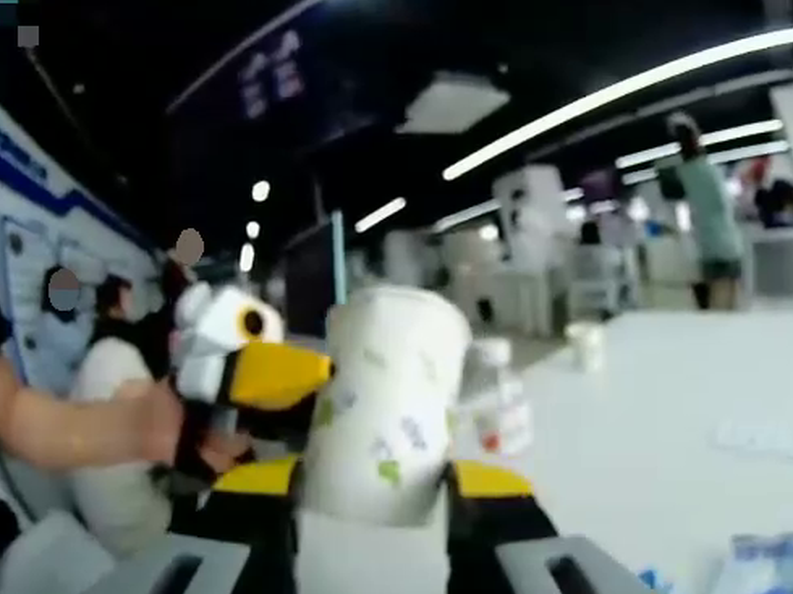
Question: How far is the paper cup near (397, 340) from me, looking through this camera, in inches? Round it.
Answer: about 5 inches

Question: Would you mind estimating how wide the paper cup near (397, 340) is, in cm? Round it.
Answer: about 5 centimetres

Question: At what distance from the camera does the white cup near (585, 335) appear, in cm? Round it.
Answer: about 56 centimetres

